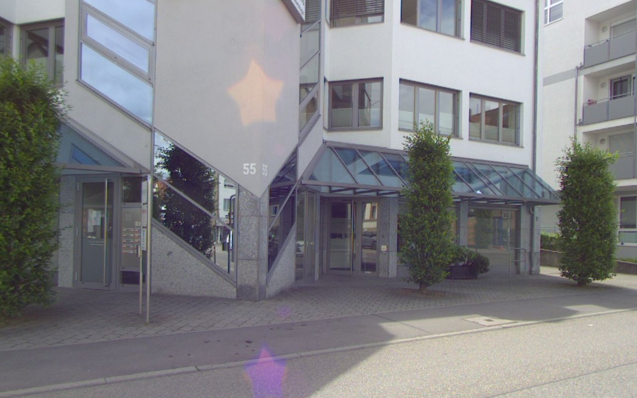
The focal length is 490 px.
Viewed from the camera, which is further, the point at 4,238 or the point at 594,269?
the point at 594,269

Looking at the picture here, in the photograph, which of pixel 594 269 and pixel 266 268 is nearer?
pixel 266 268

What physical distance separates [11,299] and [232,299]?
3.56m

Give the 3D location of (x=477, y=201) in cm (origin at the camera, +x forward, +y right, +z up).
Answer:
(1736, 547, -10)

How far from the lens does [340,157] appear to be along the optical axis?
1433cm

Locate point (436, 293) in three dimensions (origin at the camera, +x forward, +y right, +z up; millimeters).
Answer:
(10988, 2618, -2048)

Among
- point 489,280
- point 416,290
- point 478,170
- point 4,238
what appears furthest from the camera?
point 478,170

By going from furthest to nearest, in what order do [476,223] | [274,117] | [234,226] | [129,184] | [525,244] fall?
[476,223] > [525,244] > [129,184] > [274,117] > [234,226]

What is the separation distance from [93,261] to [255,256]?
4.15 m

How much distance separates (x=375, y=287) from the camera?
38.2ft

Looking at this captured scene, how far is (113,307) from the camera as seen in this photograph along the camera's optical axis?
7.97 m

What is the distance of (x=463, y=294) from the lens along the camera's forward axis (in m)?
11.1

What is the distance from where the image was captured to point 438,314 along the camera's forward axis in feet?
28.5

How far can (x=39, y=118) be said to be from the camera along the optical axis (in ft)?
24.1

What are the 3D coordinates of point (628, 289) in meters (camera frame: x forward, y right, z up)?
(13.14, 8.00, -2.28)

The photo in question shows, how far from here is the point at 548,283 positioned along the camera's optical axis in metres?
14.0

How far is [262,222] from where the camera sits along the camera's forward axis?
9.46 meters

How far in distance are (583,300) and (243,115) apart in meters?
8.25

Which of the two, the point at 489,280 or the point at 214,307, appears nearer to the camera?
the point at 214,307

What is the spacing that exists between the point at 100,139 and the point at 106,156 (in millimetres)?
365

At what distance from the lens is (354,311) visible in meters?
8.71

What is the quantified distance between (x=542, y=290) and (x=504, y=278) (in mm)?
2468

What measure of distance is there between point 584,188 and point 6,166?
1418 centimetres
